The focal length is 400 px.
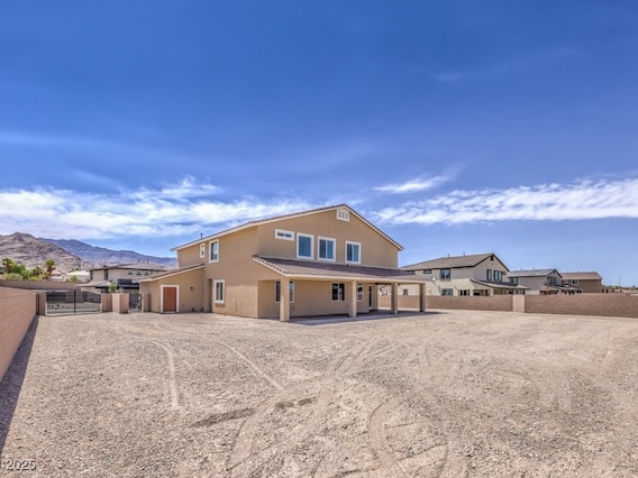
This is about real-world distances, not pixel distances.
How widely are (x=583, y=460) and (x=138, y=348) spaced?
1087cm

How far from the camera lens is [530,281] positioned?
5397 centimetres

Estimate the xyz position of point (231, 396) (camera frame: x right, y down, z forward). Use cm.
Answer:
(-155, 282, 718)

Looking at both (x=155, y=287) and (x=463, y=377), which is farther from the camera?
(x=155, y=287)

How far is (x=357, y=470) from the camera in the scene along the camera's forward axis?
4.60 m

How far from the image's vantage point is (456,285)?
45.0m

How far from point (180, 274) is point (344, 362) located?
20.4m

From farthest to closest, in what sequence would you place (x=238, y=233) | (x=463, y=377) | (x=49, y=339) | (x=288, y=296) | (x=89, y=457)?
(x=238, y=233)
(x=288, y=296)
(x=49, y=339)
(x=463, y=377)
(x=89, y=457)

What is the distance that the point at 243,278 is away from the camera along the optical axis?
2354 centimetres

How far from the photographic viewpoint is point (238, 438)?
547 cm

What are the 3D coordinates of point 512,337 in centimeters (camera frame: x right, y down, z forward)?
(772, 393, 1573)

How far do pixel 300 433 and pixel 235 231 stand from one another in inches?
780

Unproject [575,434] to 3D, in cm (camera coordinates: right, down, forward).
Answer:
(364, 278, 557)

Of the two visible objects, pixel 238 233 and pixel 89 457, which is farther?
pixel 238 233

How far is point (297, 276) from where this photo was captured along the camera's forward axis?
19760 millimetres

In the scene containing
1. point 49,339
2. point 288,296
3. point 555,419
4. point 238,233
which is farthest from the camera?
point 238,233

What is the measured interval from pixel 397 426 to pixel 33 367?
8220 millimetres

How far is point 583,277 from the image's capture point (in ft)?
215

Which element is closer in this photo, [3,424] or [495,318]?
[3,424]

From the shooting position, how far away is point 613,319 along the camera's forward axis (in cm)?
2512

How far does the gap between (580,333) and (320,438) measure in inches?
645

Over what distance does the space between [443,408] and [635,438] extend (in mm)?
2608

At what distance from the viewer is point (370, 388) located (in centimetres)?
764
